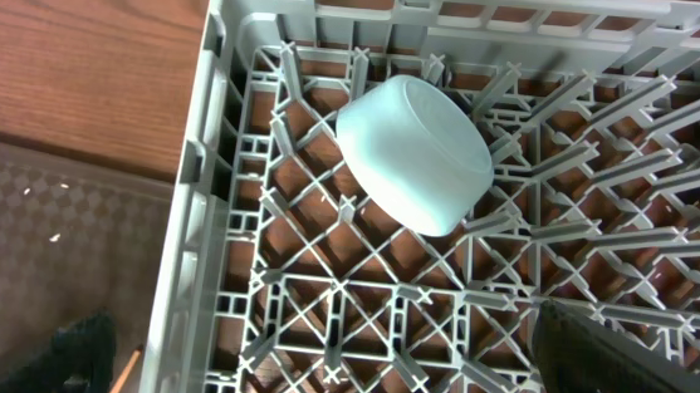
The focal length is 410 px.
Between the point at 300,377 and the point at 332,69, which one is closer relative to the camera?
the point at 300,377

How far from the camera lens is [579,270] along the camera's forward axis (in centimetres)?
33.2

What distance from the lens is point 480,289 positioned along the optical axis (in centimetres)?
33.2

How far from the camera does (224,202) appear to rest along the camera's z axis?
0.33 meters

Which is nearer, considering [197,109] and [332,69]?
[197,109]

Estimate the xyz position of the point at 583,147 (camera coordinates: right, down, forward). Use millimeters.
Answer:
(157, -33, 282)

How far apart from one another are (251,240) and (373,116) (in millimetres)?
152

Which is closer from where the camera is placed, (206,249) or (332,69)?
(206,249)

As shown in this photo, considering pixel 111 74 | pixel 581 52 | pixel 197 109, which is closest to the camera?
pixel 197 109

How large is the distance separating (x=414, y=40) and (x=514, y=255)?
0.649 ft

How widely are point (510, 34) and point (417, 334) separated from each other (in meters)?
0.25

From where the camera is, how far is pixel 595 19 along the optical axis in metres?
0.31

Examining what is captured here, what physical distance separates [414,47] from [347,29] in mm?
61

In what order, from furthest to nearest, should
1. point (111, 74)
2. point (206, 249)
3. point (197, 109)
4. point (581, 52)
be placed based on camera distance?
point (111, 74) → point (581, 52) → point (206, 249) → point (197, 109)

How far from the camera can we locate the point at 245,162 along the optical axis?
35.5 centimetres

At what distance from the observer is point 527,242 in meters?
0.34

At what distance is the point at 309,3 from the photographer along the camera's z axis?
12.25 inches

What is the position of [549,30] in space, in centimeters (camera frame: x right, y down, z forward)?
(15.6, -13.0, 32.5)

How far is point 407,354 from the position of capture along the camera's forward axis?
0.31 m

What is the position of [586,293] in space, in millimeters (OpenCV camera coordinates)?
(187, 77, 335)

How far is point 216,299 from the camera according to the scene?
32.1cm

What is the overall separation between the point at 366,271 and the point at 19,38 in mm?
403

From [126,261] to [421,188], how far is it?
0.845 feet
